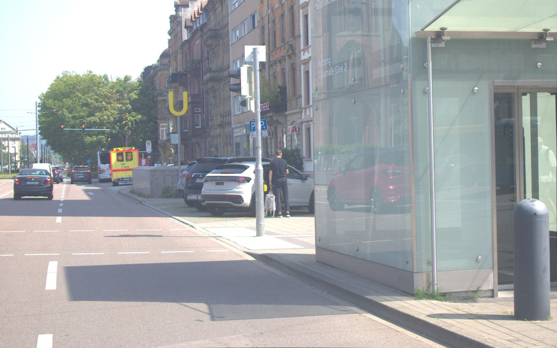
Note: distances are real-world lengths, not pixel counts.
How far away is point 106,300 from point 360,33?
4094mm

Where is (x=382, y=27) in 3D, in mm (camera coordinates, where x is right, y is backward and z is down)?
(1123, -10563, -1509)

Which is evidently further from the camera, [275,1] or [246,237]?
[275,1]

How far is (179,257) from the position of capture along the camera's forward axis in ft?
49.8

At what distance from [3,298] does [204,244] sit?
23.2ft

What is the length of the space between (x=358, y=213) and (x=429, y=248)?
1.85 metres

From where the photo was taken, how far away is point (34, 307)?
10.2 meters

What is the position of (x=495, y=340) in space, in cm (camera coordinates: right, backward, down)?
(169, -768, 131)

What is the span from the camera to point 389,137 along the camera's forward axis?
10.5 m

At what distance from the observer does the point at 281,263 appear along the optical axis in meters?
13.3

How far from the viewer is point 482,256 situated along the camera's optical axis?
9831mm

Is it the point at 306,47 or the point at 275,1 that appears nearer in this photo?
the point at 306,47

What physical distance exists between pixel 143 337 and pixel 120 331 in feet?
1.27

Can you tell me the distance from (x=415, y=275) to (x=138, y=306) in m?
2.80

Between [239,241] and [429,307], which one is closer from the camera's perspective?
[429,307]

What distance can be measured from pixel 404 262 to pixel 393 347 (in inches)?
89.0

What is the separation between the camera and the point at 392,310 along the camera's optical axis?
918 cm

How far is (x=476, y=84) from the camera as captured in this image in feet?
32.1

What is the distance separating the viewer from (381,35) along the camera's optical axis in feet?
35.2

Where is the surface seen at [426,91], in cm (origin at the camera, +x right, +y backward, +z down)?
(146, -967, -77)

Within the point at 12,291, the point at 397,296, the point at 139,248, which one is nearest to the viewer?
the point at 397,296

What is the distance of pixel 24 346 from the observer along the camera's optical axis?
8.15m

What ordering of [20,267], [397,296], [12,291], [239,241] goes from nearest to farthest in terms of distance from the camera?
[397,296] → [12,291] → [20,267] → [239,241]
